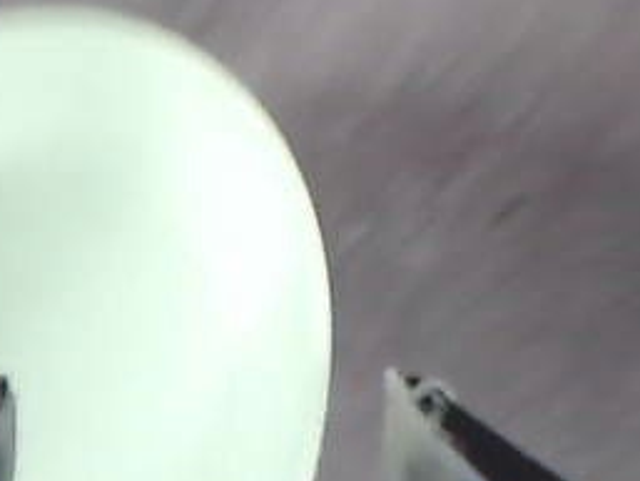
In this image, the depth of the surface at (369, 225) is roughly 40 centimeters.
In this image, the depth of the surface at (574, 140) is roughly 39 centimeters.
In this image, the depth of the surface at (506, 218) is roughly 39 centimeters.
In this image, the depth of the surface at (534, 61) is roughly 40 centimeters.
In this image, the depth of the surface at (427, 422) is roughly 12 centimeters.
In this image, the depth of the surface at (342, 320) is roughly 40 centimeters.
